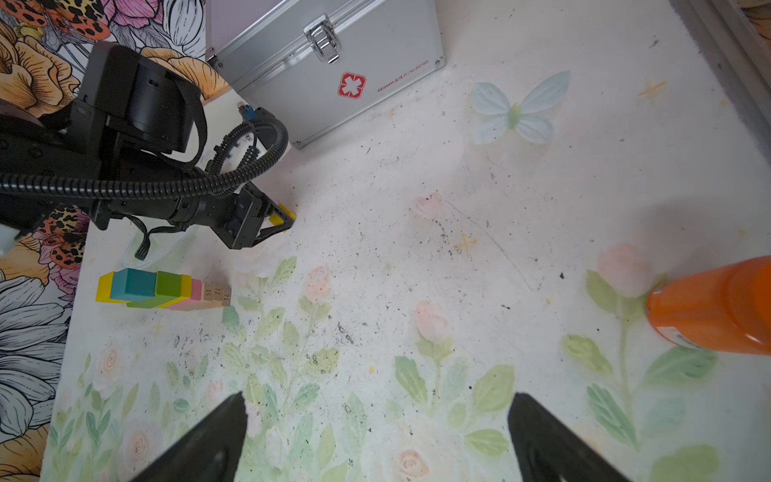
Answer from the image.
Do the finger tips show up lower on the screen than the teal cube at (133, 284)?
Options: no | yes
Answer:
yes
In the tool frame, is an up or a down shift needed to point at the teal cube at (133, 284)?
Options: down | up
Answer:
down
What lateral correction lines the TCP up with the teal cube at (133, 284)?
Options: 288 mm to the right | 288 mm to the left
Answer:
288 mm to the left
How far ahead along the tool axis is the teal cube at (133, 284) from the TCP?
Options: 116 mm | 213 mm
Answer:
213 mm
